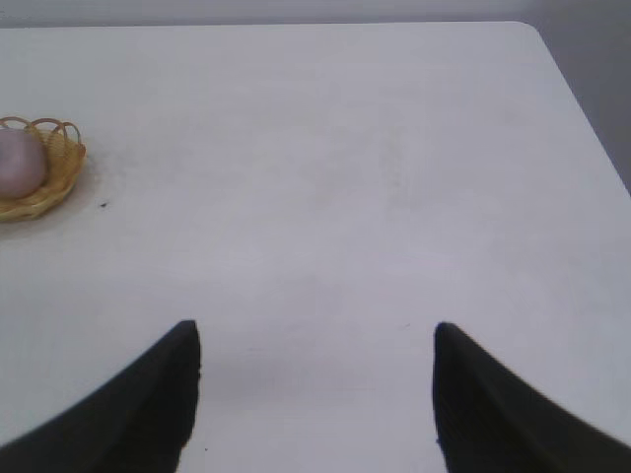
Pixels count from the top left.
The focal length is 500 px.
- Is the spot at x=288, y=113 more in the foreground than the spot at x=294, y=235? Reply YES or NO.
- NO
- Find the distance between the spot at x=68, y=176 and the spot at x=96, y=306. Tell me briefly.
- Just about 137 mm.
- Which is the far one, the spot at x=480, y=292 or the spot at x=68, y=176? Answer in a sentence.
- The more distant is the spot at x=68, y=176.
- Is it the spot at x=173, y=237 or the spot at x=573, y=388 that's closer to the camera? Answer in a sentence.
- That would be the spot at x=573, y=388.
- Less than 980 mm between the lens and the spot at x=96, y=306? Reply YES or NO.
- YES
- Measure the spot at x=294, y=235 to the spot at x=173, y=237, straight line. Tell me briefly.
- Straight line: 105 mm.
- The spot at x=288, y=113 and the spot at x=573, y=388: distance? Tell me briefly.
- approx 371 mm
